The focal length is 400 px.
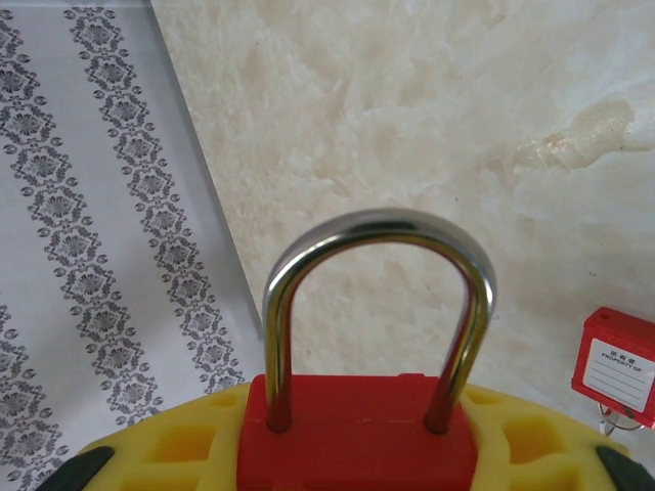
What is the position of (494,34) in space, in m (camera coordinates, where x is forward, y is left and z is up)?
(0.210, -0.088, 0.114)

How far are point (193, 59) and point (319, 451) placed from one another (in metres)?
0.57

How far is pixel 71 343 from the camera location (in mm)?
573

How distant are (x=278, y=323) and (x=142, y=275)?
63.5cm

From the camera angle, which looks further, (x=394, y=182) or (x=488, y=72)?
(x=394, y=182)

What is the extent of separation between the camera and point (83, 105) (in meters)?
0.60

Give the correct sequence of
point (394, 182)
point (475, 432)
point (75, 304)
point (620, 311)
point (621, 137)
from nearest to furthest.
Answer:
1. point (475, 432)
2. point (621, 137)
3. point (620, 311)
4. point (394, 182)
5. point (75, 304)

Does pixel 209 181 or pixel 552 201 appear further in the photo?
pixel 209 181

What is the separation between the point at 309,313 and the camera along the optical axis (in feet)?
1.62

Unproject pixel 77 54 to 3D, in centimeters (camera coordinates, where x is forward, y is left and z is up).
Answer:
(59.6, 37.5, 29.2)

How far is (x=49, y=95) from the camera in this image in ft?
1.88

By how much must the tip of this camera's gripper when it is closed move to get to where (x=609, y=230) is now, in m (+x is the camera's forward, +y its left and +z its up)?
(0.104, -0.139, 0.045)

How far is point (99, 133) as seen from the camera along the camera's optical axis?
0.61m

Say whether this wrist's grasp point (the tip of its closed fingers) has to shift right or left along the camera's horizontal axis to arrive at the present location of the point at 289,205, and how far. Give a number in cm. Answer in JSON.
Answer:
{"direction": "left", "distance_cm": 4.3}

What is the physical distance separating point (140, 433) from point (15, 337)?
61.8 centimetres

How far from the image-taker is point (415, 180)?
11.35 inches

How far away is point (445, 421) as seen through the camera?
0.07m

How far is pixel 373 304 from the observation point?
1.246 ft

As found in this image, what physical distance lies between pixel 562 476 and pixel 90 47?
755 millimetres

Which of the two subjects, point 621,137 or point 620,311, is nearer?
point 621,137

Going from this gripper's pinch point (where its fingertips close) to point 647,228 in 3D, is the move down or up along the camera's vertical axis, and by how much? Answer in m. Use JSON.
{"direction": "up", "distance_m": 0.045}

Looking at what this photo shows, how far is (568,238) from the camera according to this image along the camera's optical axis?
214 millimetres

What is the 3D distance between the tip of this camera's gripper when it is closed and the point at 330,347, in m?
0.40

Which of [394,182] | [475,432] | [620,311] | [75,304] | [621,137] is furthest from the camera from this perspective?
[75,304]

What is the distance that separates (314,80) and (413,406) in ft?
1.04

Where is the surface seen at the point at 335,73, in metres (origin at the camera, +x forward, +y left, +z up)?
(0.317, -0.006, 0.140)

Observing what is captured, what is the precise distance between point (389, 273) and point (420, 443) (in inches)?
11.08
